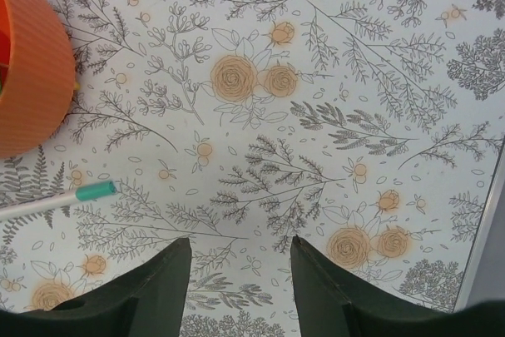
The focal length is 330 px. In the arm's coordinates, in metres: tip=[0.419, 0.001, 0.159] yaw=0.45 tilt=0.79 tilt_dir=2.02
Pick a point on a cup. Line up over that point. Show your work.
Cup: at (18, 91)
Spot straight below the gripper: (242, 211)
Gap right in the image ≈ -0.144 m
Gap up in the image ≈ 0.084 m
Image right, in the arm's axes = (cos(yaw), sin(yaw)) = (cos(0.45), sin(0.45)) = (0.900, 0.435)
Image up, in the arm's axes = (-sin(yaw), cos(yaw)) = (-0.435, 0.900)
Move = gap right · image right + gap up · image up = -0.144 · (0.900, 0.435) + 0.084 · (-0.435, 0.900) = (-0.166, 0.013) m
New position = tip + move = (0.419, 0.001) + (-0.166, 0.013) = (0.253, 0.014) m
Length of the move = √((-0.166)² + 0.013²) = 0.167 m
Lined up already (within 0.02 m)? 0.167 ≥ 0.02, so no
